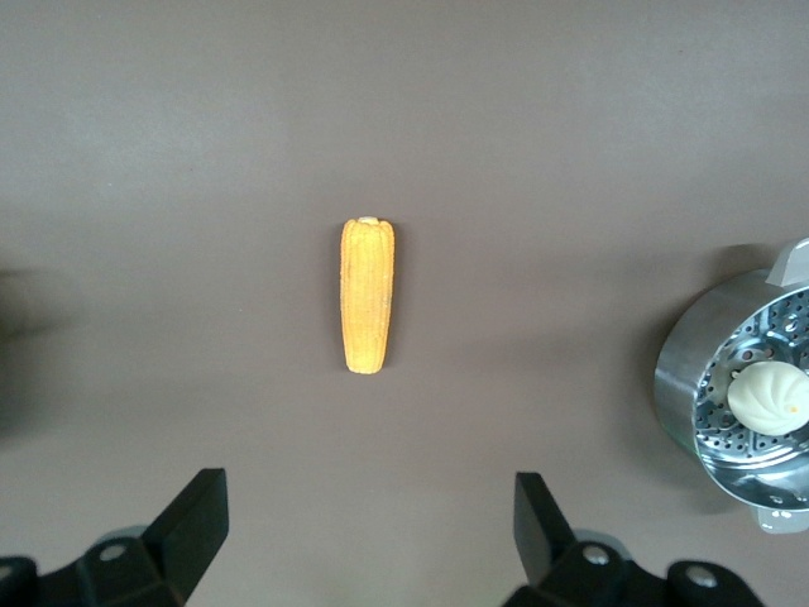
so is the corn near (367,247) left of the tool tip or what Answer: Yes.
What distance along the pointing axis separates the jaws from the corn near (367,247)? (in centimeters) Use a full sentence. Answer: Looking down the gripper's axis, the fingertips are behind the corn near (367,247) by 29.9 centimeters.
